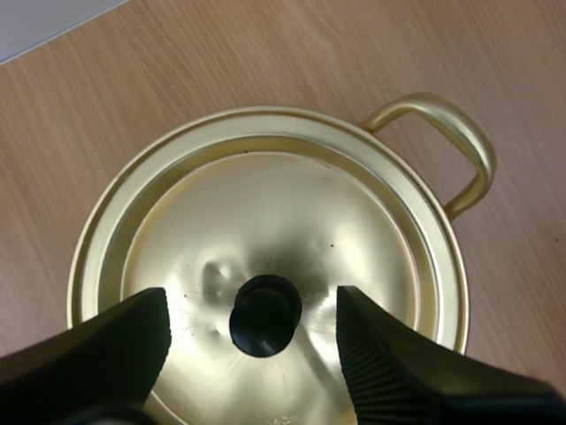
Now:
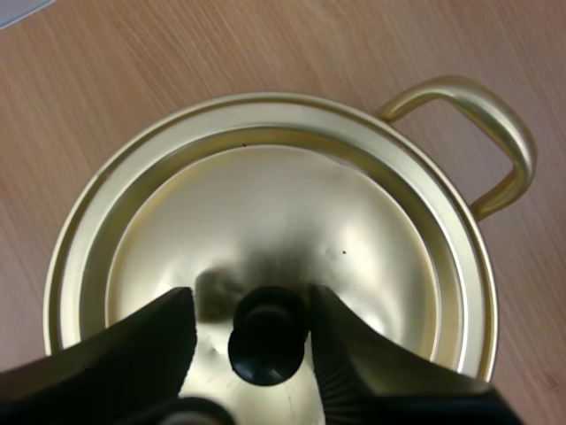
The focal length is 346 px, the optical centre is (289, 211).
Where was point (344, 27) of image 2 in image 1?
[337, 48]
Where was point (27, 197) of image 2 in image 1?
[49, 200]
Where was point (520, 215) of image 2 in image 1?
[500, 219]
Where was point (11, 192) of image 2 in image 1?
[34, 195]
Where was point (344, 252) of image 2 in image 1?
[332, 245]
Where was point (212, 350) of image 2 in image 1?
[215, 331]
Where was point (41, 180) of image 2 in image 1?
[61, 184]
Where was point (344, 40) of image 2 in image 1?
[337, 60]
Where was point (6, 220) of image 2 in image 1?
[29, 221]
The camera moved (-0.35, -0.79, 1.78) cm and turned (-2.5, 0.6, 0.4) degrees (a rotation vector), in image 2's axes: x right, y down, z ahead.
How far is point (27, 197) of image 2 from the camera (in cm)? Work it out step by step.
Match in image 1: (49, 200)
Lens distortion: small
Without the rotation = (49, 200) rotated by (2.5, -0.6, -0.4) degrees = (43, 186)
Shift in x = 43 − 27 = 16 px
Pixels from centre = 43 − 289 = -246 px
Depth = (focal length × move right − pixels from centre × move ahead) / shift = (346 × (-0.35) − (-246) × 1.78) / 16 = (-121.1 − (-437.88)) / 16 = 316.78 / 16 = 19.8 cm
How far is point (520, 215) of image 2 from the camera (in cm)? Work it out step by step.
Match in image 1: (500, 219)
Lens distortion: small
Without the rotation = (500, 219) rotated by (2.5, -0.6, -0.4) degrees = (495, 202)
Shift in x = 495 − 520 = -25 px
Pixels from centre = 495 − 289 = 206 px
Depth = (focal length × move right − pixels from centre × move ahead) / shift = (346 × (-0.35) − 206 × 1.78) / (-25) = (-121.1 − 366.68) / (-25) = -487.78 / (-25) = 19.5 cm
